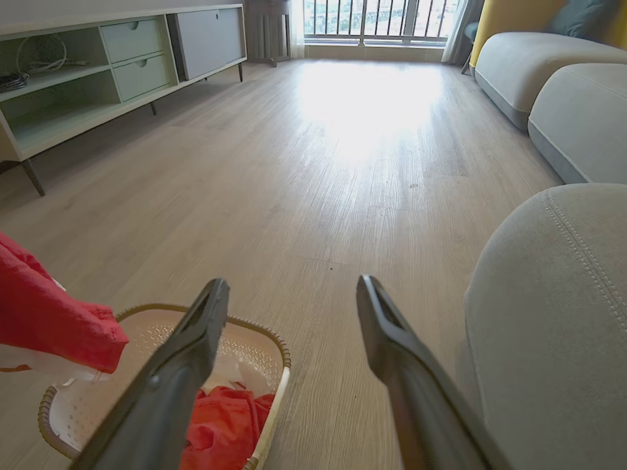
- viewer distance to point (579,369): 0.29 metres
- point (514,136) depth: 1.58 metres
- camera range to point (138,208): 1.04 metres
- point (141,168) distance to camera: 1.29 metres
- point (200,205)/point (486,168) farther from lens: Point (486,168)
- point (262,42) camera range: 3.14 metres
- point (200,205) to point (138,208) straight line: 0.21 metres
